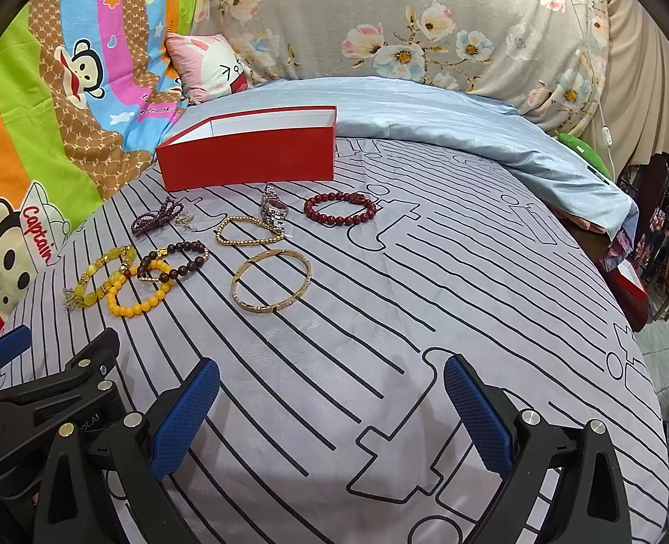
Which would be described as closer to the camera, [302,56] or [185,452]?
[185,452]

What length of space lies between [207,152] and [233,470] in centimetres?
31.6

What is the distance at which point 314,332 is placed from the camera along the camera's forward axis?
16.3cm

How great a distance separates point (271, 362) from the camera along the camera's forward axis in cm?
14.8

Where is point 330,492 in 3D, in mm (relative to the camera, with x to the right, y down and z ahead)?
(-2, 97, 94)

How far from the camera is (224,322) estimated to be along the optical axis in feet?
0.550

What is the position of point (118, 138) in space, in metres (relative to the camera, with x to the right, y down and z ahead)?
(-0.441, -0.280, 0.392)

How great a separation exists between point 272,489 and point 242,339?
9.0 cm

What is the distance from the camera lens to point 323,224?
0.815 ft

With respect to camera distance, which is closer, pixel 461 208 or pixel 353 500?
pixel 353 500

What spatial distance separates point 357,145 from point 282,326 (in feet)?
1.192

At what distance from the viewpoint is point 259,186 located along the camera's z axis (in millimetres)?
308

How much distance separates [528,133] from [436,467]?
3.325ft

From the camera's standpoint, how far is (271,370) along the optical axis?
5.68 inches

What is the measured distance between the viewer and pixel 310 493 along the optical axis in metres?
0.094

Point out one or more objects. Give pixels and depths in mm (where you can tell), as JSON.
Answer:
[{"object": "yellow crystal bracelet", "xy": [102, 273]}, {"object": "open red box", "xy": [250, 154], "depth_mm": 290}, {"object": "gold bangle", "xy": [270, 280]}, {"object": "watch", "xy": [275, 208], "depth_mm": 250}, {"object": "orange-yellow bead bracelet", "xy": [140, 290]}, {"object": "thin gold chain", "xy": [245, 232]}]

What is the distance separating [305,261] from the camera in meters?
0.208

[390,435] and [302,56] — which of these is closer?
[390,435]
